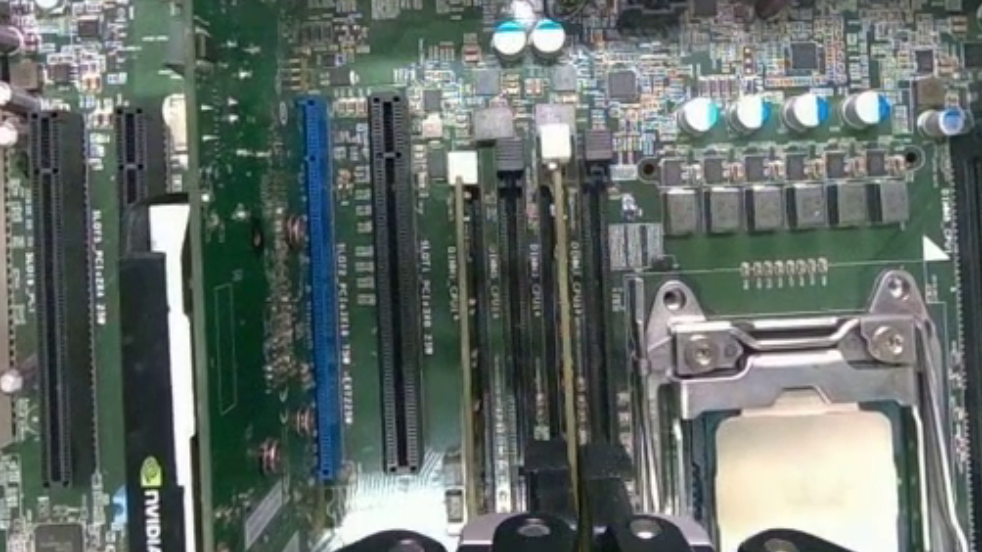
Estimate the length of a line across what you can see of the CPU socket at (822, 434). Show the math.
Physical size ≈ 7.5 cm
Opposite edges: (636, 440), (945, 431)
Size in pixels = √((945 - 636)² + (440 - 431)²) = 309 px
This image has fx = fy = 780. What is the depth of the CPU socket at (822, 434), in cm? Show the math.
Distance from the camera = focal length · physical size / size in pixels = 780 · 7.5 / 309 = 18.9 cm
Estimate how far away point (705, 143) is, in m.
0.193
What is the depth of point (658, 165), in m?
0.193
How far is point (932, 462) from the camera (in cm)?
19.0
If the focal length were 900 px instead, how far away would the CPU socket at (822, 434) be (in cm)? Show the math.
Distance from the camera = focal length · physical size / size in pixels = 900 · 7.5 / 309 = 21.8 cm
